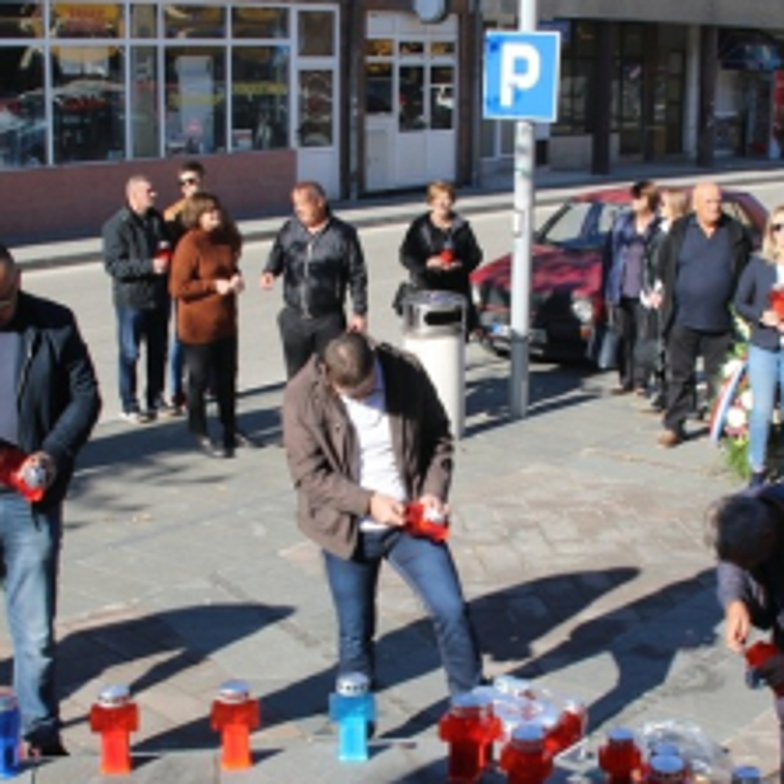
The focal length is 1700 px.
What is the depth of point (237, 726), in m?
5.461
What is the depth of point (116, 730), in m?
5.379
